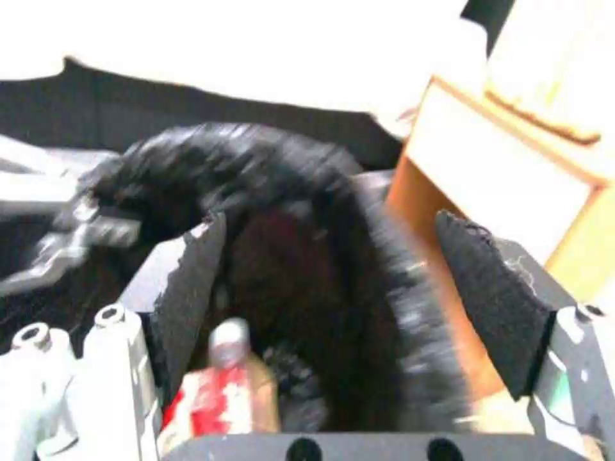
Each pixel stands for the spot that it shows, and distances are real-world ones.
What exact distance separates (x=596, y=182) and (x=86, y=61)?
32.70 inches

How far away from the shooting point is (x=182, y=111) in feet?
2.020

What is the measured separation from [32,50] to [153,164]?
42.4cm

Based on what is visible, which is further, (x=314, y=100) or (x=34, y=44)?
(x=314, y=100)

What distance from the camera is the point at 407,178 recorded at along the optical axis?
2.750 feet

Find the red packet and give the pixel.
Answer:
(205,397)

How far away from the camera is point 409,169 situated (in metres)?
0.823

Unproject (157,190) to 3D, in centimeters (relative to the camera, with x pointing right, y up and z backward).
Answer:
(-10.3, 2.1, -21.3)

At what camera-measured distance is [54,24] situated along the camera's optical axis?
46.1 cm

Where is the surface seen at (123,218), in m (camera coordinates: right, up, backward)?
(-0.124, 0.006, -0.208)

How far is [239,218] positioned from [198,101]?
1.501 ft

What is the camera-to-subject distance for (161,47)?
0.529 m

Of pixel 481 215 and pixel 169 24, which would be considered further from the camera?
pixel 481 215

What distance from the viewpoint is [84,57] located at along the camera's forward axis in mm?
503

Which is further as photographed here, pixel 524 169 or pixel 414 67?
pixel 414 67

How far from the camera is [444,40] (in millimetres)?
843

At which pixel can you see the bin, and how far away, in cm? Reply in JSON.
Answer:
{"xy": [270, 166], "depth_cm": 22.2}

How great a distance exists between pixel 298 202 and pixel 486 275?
0.145 metres

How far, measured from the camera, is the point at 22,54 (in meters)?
0.454
